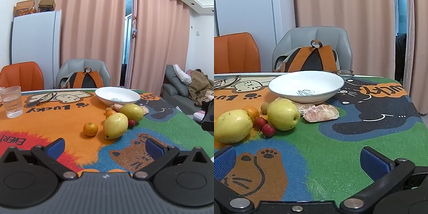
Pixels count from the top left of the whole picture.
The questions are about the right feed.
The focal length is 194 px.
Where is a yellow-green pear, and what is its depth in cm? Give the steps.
Location: (283, 114)
Opposite edges: (268, 121), (297, 107)
Span in the image = sqrt((297 - 268)**2 + (121 - 107)**2) = 32 px
Actual span ~ 6.2 cm
Distance = focal length * actual span / span in the image = 194 * 6.2 / 32 = 37.6 cm
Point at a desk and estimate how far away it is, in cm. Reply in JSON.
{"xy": [357, 137], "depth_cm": 34.4}
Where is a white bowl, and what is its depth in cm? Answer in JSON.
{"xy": [306, 87], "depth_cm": 57.8}
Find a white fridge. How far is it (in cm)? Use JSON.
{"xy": [253, 7], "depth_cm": 126.1}
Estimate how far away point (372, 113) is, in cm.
42.2
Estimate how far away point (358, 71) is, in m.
1.708
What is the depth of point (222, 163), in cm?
10.6
